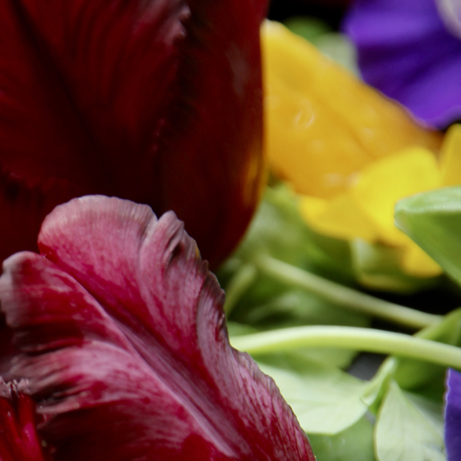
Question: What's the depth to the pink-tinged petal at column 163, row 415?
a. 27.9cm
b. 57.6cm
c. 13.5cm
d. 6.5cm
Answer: c

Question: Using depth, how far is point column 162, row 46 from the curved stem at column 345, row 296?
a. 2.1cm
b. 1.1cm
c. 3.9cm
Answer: c

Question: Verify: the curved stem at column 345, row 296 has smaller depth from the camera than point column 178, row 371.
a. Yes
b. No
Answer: b

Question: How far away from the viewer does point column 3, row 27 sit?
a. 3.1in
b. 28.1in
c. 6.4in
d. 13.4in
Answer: c

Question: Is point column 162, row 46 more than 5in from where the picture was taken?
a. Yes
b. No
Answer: a

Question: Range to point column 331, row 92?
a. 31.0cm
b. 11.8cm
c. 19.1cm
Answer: c

